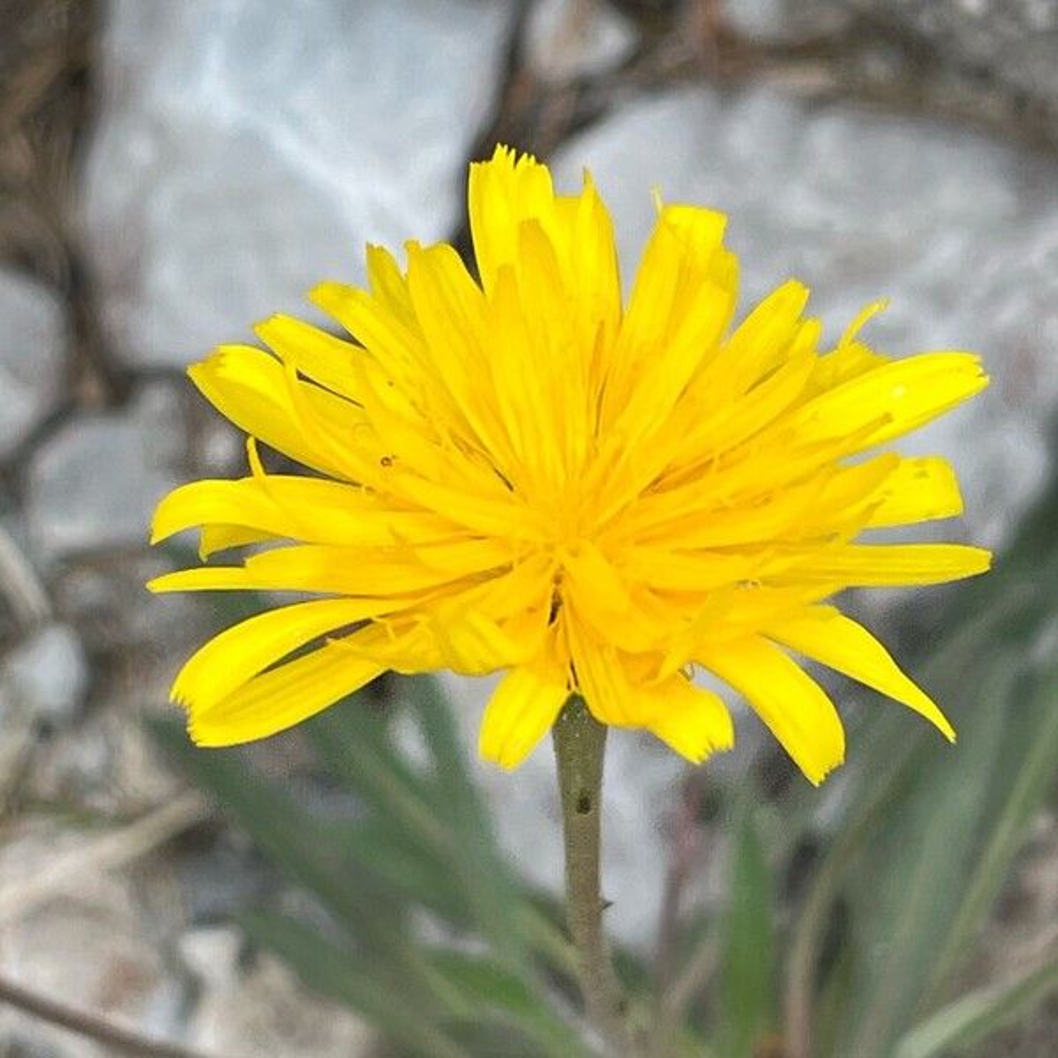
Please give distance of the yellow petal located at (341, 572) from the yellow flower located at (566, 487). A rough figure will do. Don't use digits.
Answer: One centimetre
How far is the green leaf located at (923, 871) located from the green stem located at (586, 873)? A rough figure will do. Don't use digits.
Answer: Five centimetres
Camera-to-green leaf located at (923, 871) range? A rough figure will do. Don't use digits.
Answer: Fifteen centimetres
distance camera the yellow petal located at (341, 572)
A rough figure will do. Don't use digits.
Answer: Ten centimetres
